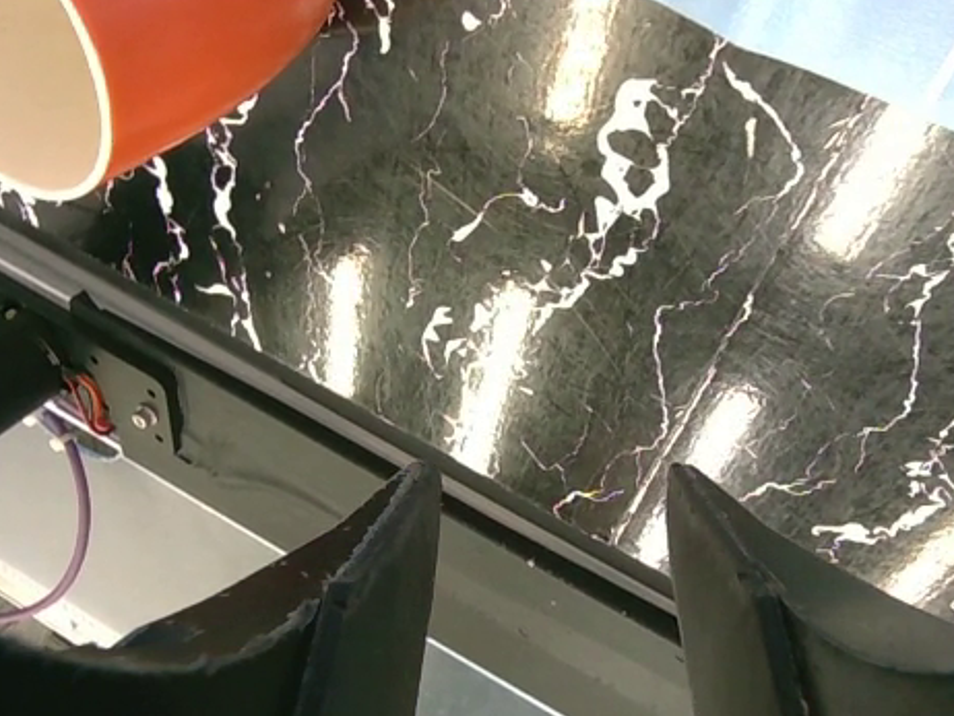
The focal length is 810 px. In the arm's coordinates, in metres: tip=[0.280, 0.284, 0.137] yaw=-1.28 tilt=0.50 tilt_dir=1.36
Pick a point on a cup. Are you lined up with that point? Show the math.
Cup: at (85, 15)
Where the gripper would land: (735, 208)
Gap right in the picture ≈ -0.118 m
Gap up in the picture ≈ 0.067 m
Picture right, in the arm's axes = (cos(yaw), sin(yaw)) = (cos(-1.28), sin(-1.28)) = (0.287, -0.958)
Picture up, in the arm's axes = (-sin(yaw), cos(yaw)) = (0.958, 0.287)
Move = gap right × picture right + gap up × picture up = -0.118 × (0.287, -0.958) + 0.067 × (0.958, 0.287) = (0.030, 0.132) m
Target = tip + move = (0.280, 0.284) + (0.030, 0.132) = (0.310, 0.416) m
Length of the move = √(0.030² + 0.132²) = 0.135 m
Lined up (within 0.02 m)? 0.135 ≥ 0.02, so no
